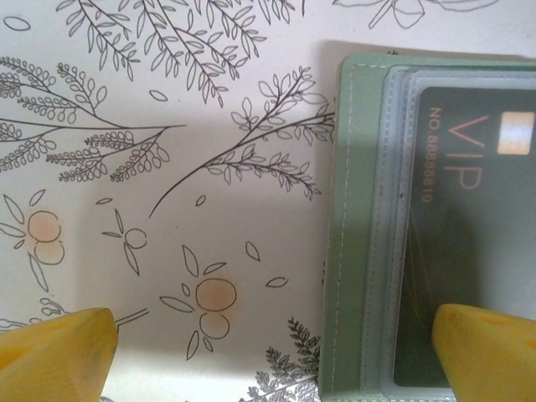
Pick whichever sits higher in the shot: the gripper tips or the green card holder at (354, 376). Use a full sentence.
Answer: In the shot, the gripper tips appear higher than the green card holder at (354, 376).
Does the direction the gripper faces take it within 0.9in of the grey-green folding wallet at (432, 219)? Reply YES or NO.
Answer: NO
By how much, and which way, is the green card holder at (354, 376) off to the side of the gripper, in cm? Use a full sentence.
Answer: The lateral move that lines the hand up with the green card holder at (354, 376) is 2cm right.
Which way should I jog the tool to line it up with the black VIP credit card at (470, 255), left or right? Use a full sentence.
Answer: Relative to the end effector, the black VIP credit card at (470, 255) falls on the right.
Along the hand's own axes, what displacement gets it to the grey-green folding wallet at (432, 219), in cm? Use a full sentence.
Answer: The TCP reaches the grey-green folding wallet at (432, 219) after a tool-frame translation of 4cm right, 3cm up and 1cm forward.
